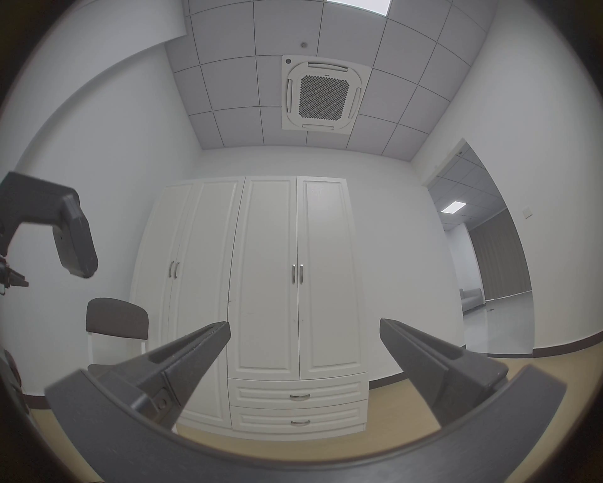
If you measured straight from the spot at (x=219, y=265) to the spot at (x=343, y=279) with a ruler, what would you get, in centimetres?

Close to 75.3 cm.

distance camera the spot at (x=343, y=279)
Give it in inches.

Looks like 37.4 in.

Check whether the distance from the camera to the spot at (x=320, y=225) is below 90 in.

Yep.

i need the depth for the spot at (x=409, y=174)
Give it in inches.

I'd say 86.5 in.

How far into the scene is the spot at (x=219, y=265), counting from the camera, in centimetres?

The spot at (x=219, y=265) sits about 91.8 cm away.

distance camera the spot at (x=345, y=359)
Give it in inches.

About 30.6 in.

